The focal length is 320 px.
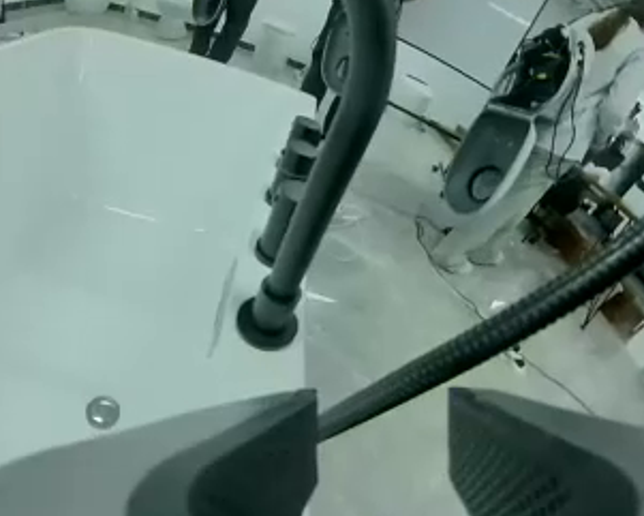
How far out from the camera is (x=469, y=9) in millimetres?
1571

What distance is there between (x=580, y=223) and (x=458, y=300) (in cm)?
184.0

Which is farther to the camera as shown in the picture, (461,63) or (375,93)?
(461,63)

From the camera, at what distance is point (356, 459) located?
0.74 meters

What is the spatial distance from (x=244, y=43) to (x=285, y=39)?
80.8cm

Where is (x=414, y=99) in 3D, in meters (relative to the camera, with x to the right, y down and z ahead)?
(0.997, -1.802, 3.276)

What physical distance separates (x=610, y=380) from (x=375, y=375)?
1.45 metres

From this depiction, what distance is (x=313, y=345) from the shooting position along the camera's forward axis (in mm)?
948

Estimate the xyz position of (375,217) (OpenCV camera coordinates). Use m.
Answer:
(0.269, -0.207, 1.615)

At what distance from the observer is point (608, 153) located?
1756 millimetres

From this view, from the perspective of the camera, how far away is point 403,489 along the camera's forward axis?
0.70 m

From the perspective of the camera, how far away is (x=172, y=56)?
2.431 ft

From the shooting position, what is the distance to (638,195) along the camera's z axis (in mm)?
2182

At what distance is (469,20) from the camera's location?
1614mm

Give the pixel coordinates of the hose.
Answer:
(610, 253)

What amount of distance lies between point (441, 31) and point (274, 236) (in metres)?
2.18

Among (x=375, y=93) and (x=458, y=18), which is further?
(x=458, y=18)

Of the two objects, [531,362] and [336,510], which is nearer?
[336,510]
